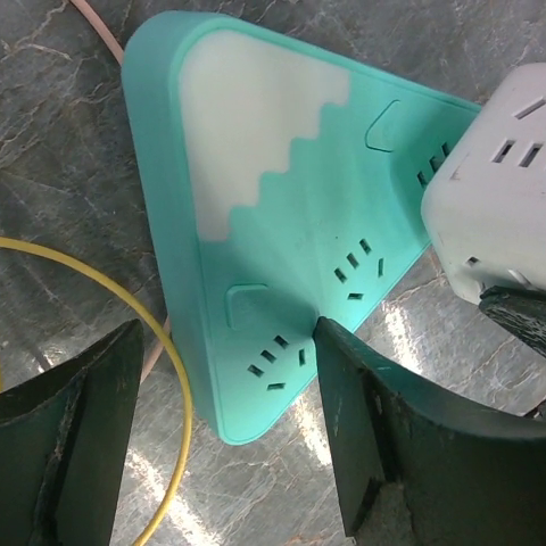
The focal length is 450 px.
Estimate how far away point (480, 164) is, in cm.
11.3
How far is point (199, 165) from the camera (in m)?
0.102
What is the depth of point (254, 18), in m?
0.143
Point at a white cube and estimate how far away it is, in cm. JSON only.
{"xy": [522, 148], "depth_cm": 10.8}
